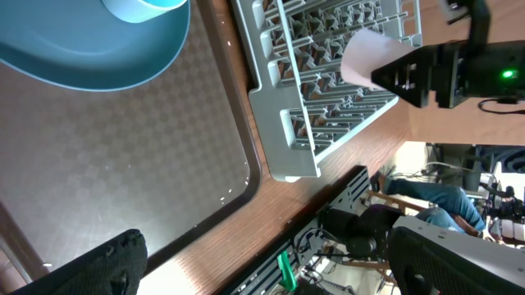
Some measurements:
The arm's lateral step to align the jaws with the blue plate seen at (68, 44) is 0.196 m left.
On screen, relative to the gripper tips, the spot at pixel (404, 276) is lower.
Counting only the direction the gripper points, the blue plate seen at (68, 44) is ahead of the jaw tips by 0.211 m.
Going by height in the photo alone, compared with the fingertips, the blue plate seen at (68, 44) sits higher.
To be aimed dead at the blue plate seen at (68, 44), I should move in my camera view up.
